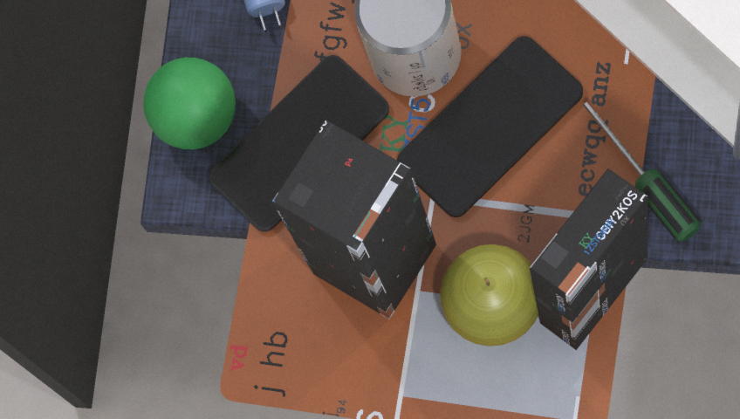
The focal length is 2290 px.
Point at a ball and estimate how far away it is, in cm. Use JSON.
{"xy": [189, 103], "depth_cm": 178.3}
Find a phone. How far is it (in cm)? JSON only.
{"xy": [291, 133], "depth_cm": 183.2}
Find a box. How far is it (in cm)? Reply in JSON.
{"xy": [591, 258], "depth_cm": 159.9}
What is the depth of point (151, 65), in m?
2.810
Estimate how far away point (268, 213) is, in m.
1.817
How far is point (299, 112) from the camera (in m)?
1.836
